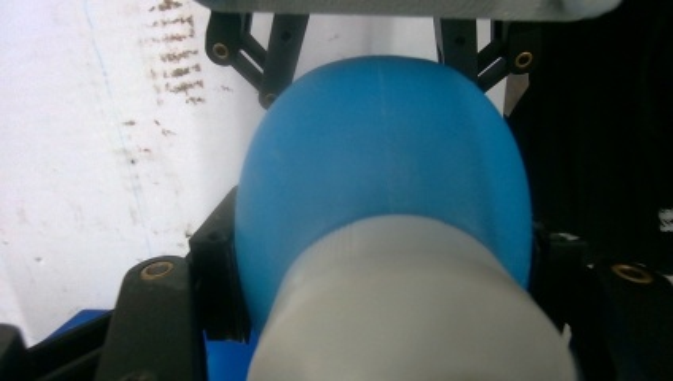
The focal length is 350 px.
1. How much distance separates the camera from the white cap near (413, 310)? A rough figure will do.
5 cm
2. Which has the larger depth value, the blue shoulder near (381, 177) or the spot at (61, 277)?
the spot at (61, 277)
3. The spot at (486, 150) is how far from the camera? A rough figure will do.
8 cm
